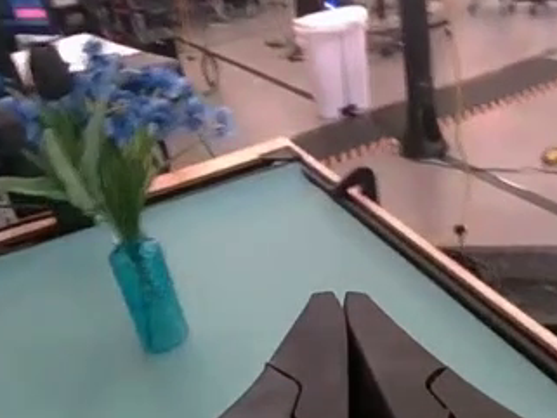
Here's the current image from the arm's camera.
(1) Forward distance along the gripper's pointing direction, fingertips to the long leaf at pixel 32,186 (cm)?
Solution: About 34.3 cm.
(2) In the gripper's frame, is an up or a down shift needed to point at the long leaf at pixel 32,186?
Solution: Down.
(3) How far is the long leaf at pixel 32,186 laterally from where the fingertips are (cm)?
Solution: Left by 22.3 cm.
